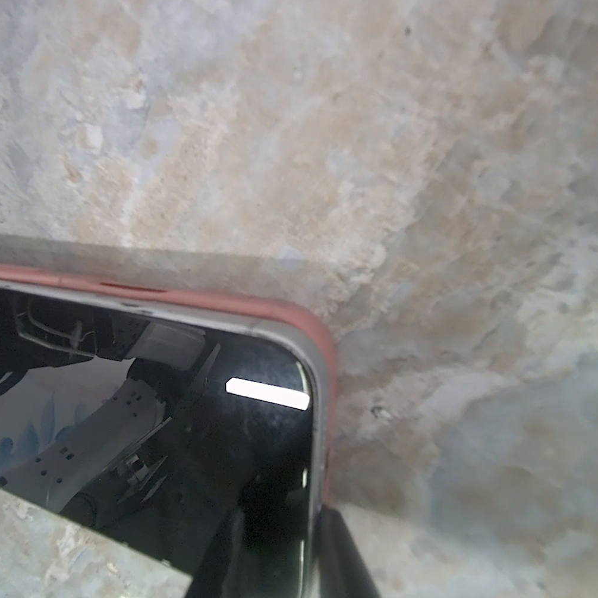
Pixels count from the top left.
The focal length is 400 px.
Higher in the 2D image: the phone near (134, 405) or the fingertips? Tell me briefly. In the 2D image, the phone near (134, 405) appears higher than the fingertips.
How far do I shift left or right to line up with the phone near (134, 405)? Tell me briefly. 36 millimetres left.
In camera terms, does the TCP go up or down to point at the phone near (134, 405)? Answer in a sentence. Move the hand up.
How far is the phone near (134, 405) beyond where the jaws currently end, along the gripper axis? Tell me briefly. Looks like 19 millimetres.
